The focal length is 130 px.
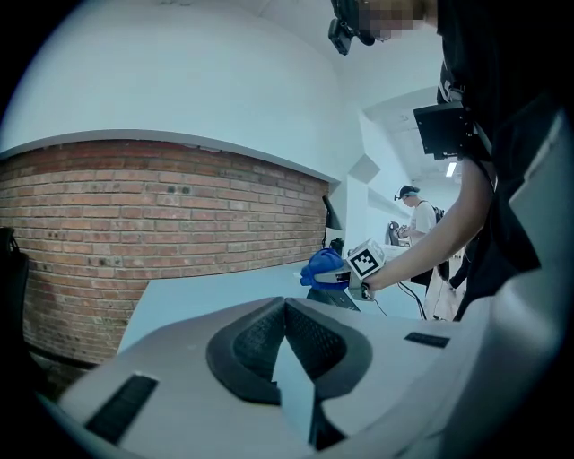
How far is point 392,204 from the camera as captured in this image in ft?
7.408

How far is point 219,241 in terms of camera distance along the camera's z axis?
68.4cm

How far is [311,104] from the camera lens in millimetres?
789

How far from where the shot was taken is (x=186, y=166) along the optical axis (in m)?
0.552

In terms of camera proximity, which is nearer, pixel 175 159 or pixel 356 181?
pixel 175 159

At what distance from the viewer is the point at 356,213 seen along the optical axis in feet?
3.792

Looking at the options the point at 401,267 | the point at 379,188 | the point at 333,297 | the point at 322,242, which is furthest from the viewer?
the point at 379,188

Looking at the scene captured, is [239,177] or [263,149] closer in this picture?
[263,149]

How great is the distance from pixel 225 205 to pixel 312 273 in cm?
56.7

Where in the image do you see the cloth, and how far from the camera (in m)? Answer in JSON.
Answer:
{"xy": [322, 268], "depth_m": 0.393}

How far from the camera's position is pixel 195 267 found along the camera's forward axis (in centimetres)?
61.5

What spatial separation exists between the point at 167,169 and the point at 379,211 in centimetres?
277.6

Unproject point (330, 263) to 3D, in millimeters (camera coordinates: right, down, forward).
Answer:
(131, 104, 392)

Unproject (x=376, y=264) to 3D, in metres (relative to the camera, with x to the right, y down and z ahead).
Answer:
(0.212, 0.087, 0.284)

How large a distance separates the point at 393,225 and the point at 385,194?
3.830 feet

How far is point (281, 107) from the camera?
660 mm

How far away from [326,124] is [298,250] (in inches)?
40.21

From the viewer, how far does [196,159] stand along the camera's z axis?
1.884 feet
